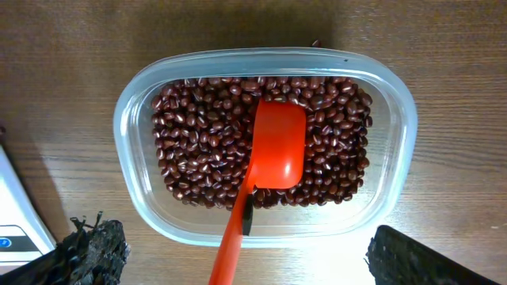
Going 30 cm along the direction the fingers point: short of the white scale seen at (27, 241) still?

No.

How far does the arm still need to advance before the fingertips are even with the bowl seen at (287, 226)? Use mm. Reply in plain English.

Depth-wise, along the approach, the bowl seen at (287, 226) lies in front of the fingers by 63 mm.

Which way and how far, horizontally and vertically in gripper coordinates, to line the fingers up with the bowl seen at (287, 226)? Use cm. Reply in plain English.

The alignment correction needed for the bowl seen at (287, 226) in the gripper frame is 2.5 cm to the right and 5.4 cm down.

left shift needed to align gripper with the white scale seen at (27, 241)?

Yes.

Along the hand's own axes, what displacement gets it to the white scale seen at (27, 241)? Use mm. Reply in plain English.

Measured from the fingertips in the gripper's own frame, the white scale seen at (27, 241) lies 217 mm to the left, 119 mm down and 111 mm forward.

